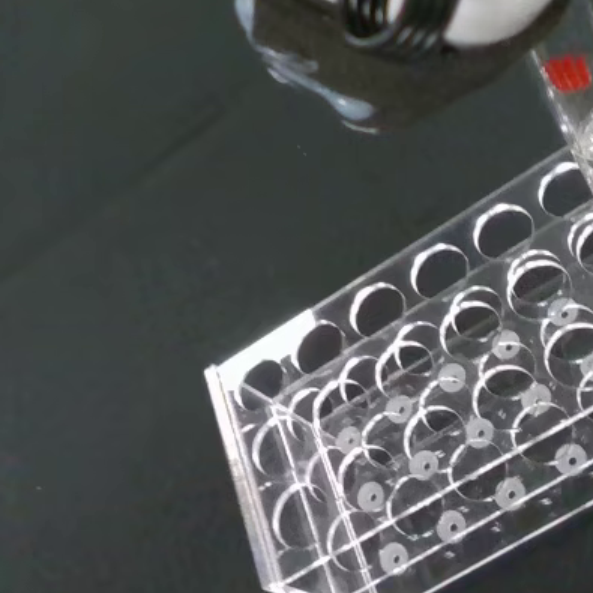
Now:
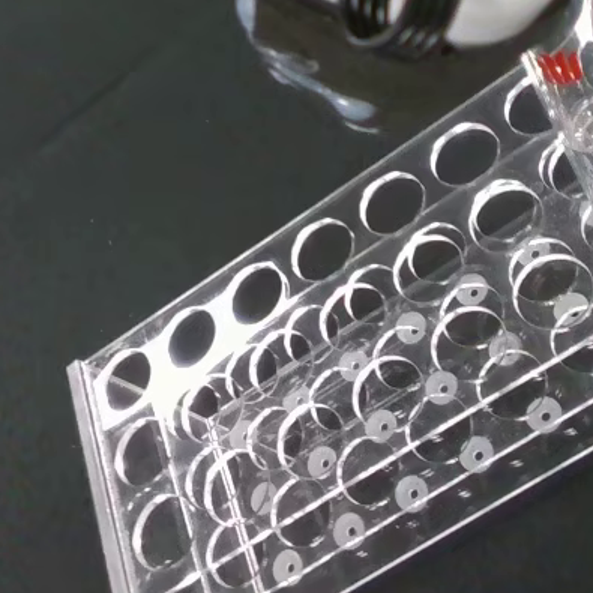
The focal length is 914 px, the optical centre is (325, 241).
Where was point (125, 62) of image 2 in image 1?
[225, 101]
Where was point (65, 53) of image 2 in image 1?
[167, 91]
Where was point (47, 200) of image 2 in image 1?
[153, 225]
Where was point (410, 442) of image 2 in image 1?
[513, 446]
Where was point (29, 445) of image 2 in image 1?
[141, 447]
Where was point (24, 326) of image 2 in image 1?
[134, 339]
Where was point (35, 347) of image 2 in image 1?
[144, 358]
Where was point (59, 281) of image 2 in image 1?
[166, 299]
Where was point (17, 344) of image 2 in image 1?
[127, 355]
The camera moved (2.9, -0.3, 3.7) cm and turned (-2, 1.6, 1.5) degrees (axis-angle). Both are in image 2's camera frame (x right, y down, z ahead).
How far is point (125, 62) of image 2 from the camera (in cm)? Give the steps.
Same point in image 1: (225, 101)
Lens distortion: small
With the camera's turn undone = (225, 101) rotated by (2, -1.6, -1.5) degrees = (194, 71)
Shift in x = 194 - 125 = 69 px
Pixels from centre = 194 - 325 = -131 px
Depth = (focal length × move right - pixels from centre × move ahead) / shift = (914 × 2.9 - (-131) × 3.7) / 69 = (2650.6 - (-484.7)) / 69 = 3135.3 / 69 = 45.4 cm
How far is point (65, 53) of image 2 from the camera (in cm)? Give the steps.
Same point in image 1: (167, 91)
Lens distortion: small
With the camera's turn undone = (167, 91) rotated by (2, -1.6, -1.5) degrees = (135, 62)
Shift in x = 135 - 65 = 70 px
Pixels from centre = 135 - 325 = -190 px
Depth = (focal length × move right - pixels from centre × move ahead) / shift = (914 × 2.9 - (-190) × 3.7) / 70 = (2650.6 - (-703)) / 70 = 3353.6 / 70 = 47.9 cm
